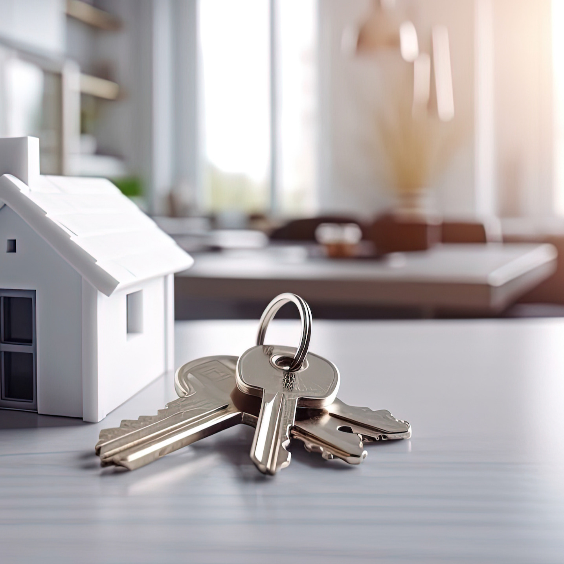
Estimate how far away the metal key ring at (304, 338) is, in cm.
44.7
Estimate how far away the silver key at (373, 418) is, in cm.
43.9
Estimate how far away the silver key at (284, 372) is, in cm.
43.2
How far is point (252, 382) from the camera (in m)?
0.43
